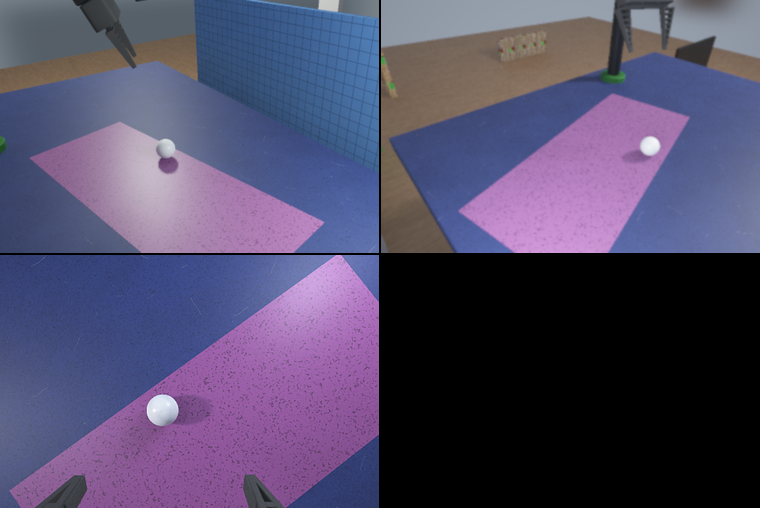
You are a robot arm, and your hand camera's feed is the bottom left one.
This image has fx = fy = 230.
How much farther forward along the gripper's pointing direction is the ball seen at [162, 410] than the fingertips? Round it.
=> ~19 centimeters.
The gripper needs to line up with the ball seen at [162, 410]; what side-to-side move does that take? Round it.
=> Left 2 centimeters.
